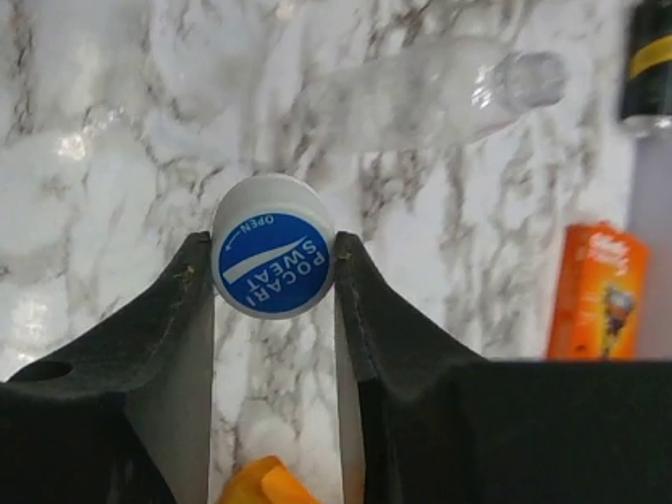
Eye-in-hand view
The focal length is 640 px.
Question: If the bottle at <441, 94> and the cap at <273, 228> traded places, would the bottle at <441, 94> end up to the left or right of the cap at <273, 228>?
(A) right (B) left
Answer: (B) left

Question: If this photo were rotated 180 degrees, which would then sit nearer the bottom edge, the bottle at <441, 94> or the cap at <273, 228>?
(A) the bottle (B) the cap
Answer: (A) the bottle

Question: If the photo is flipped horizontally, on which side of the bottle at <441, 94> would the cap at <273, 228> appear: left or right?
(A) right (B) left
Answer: (A) right

